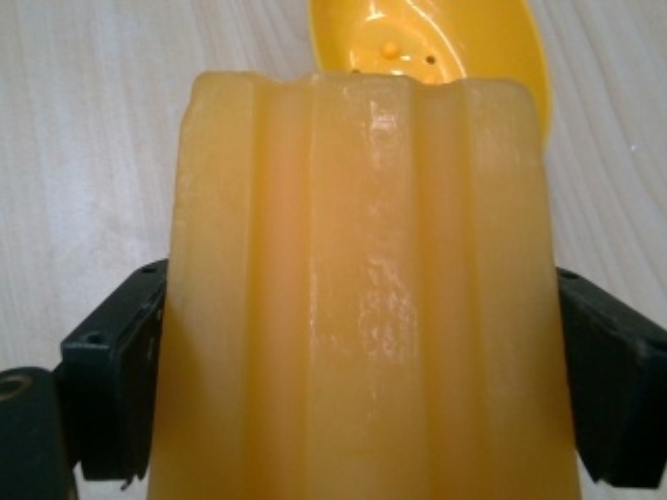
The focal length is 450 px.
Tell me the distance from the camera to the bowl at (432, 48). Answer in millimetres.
211mm
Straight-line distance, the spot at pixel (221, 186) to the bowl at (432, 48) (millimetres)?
170mm
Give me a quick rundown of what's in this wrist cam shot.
A translucent yellow-orange block sits between two black gripper fingers and fills most of the view. Behind it is a yellow bowl-like container with small holes, partly hidden by the block. Both are seen against a pale wood-look surface.
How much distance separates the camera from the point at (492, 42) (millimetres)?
204mm
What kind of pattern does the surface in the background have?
It has a pale, streaky wood grain.
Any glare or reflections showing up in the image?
Yes, there are white highlights on the middle of the block and inside the yellow container.
